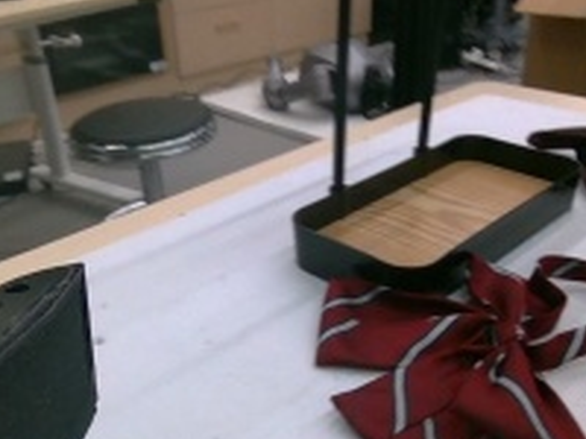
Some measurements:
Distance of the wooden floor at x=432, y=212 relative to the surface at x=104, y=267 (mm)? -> 216 mm
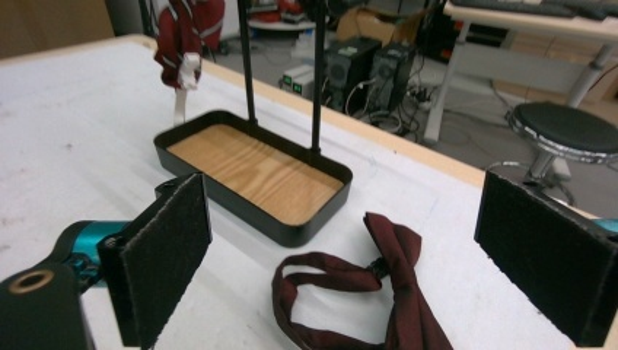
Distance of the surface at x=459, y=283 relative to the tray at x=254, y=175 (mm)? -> 212 mm
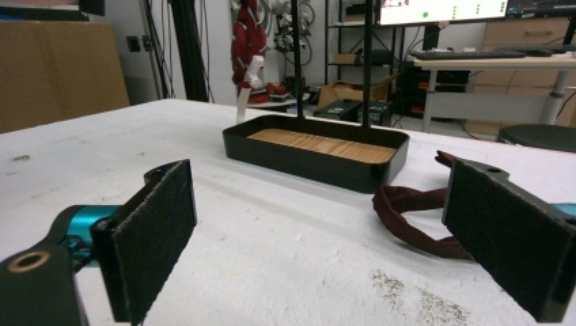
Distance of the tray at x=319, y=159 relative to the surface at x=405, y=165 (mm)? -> 104 mm
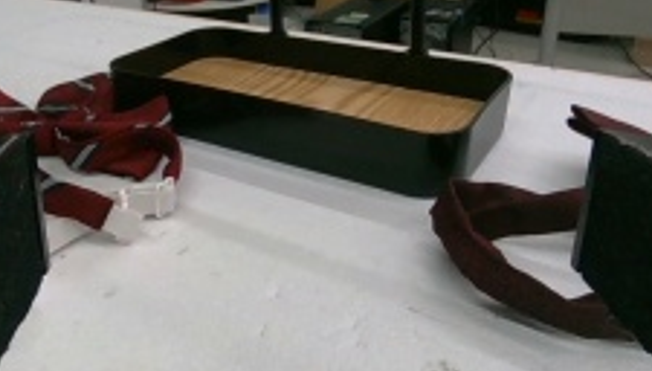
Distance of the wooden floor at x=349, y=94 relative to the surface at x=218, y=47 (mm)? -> 106 mm
